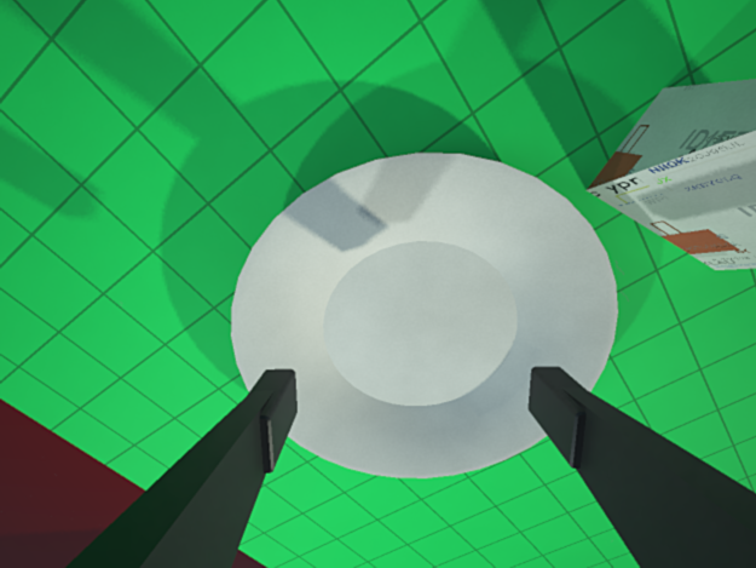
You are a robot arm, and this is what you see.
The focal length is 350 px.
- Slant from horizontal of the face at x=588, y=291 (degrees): 21°
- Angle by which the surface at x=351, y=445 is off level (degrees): 21°
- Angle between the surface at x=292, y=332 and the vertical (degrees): 66°
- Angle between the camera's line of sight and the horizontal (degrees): 64°
